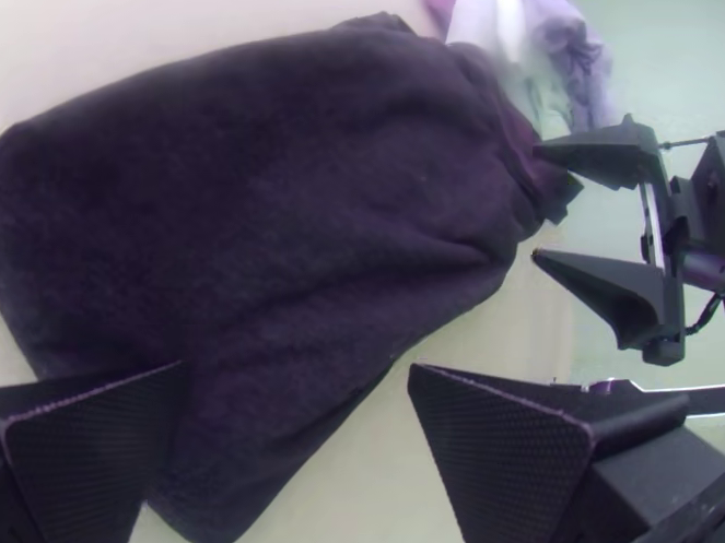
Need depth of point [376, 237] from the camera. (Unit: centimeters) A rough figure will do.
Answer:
14 centimeters.
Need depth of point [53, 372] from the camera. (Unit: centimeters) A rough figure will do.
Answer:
8 centimeters.
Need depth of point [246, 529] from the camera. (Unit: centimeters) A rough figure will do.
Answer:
11 centimeters.
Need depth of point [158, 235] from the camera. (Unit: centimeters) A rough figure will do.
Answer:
10 centimeters.
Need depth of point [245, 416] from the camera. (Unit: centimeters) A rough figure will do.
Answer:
11 centimeters.
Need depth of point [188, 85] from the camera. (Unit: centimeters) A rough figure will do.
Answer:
10 centimeters.
